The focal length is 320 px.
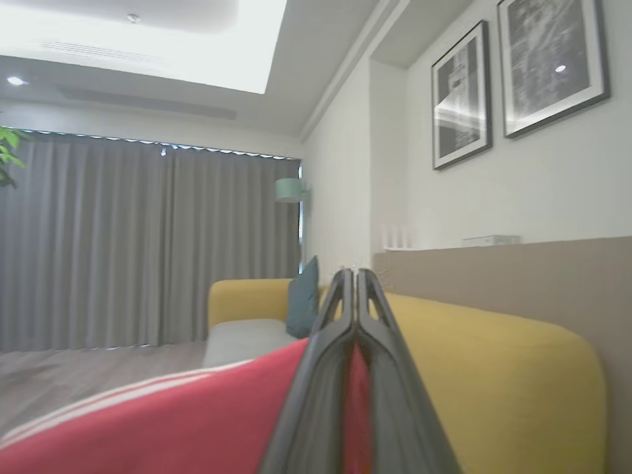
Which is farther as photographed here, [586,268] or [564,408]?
[586,268]

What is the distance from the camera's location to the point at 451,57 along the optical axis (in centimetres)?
165.8

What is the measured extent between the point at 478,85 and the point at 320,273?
6.556 ft

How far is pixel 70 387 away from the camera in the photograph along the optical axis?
2189mm

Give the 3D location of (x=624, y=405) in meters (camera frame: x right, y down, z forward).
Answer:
(0.705, 0.388, 0.621)

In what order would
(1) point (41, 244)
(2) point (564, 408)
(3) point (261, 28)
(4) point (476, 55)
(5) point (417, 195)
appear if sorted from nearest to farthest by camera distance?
(2) point (564, 408)
(4) point (476, 55)
(5) point (417, 195)
(3) point (261, 28)
(1) point (41, 244)

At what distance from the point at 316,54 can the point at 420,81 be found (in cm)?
92.0

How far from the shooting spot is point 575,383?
60.2 cm

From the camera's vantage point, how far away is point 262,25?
2490 mm

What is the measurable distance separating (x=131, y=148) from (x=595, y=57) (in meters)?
3.817

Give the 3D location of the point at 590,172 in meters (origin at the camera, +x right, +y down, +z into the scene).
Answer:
(0.899, -0.214, 0.952)

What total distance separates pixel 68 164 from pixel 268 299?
2.417 m

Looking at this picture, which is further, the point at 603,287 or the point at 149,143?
the point at 149,143

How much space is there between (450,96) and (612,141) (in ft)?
2.966

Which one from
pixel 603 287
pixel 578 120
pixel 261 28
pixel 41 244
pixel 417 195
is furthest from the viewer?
pixel 41 244

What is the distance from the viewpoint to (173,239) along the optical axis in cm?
352.9

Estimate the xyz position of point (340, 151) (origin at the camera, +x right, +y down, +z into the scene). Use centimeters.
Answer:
(19.7, -68.5, 259.7)

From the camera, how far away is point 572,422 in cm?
58.6

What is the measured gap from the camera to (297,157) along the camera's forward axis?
3939 mm

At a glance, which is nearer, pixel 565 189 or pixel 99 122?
pixel 565 189

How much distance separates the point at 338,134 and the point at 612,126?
6.534 feet

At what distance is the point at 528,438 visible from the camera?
1.880 ft

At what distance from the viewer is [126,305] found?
3333 millimetres
